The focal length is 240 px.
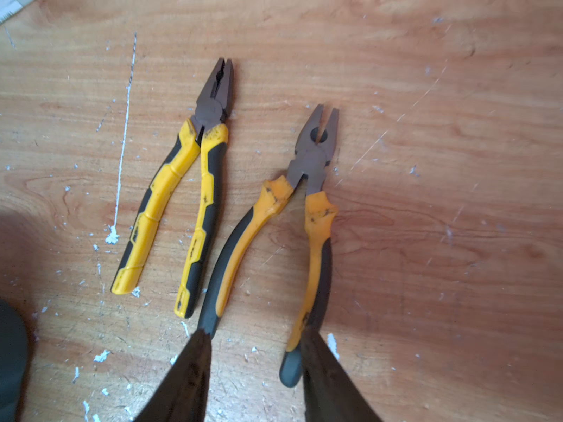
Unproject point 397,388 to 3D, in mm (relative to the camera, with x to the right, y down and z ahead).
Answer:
(66, 97, 149)

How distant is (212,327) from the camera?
14.1 cm

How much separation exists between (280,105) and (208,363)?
166mm

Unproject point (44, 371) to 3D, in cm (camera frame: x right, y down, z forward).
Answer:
(-16.4, 10.4, 14.7)

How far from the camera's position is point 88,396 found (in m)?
0.145

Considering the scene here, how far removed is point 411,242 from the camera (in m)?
0.166

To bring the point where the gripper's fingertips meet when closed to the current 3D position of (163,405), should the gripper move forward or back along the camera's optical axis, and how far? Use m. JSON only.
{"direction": "back", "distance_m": 0.038}

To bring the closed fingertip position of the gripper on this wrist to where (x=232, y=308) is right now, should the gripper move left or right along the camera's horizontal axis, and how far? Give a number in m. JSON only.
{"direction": "left", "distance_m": 0.023}

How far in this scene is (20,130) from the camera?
0.601 feet

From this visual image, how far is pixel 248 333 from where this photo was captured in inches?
6.06

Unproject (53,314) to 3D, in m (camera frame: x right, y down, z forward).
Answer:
(-0.165, 0.070, 0.154)

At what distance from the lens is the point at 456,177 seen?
0.174 m

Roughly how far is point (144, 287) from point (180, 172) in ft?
0.265

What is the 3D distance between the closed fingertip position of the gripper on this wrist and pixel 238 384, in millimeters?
77

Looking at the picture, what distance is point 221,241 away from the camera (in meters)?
0.165

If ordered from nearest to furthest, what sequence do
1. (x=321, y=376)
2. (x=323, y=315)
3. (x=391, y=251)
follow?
(x=321, y=376) < (x=323, y=315) < (x=391, y=251)

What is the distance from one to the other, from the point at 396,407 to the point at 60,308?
22.9 cm

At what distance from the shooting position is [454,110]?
184 millimetres

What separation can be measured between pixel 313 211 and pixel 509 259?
4.89 inches

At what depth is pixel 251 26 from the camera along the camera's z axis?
201mm

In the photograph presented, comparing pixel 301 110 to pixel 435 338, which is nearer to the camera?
pixel 435 338

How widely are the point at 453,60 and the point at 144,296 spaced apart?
0.280 metres

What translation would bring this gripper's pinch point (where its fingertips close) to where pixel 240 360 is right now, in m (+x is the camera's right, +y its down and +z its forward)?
(-0.016, 0.041, 0.055)

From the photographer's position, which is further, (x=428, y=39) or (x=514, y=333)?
(x=428, y=39)

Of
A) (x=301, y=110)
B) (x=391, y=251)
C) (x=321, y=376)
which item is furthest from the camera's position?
(x=301, y=110)

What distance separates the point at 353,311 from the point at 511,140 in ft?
0.505
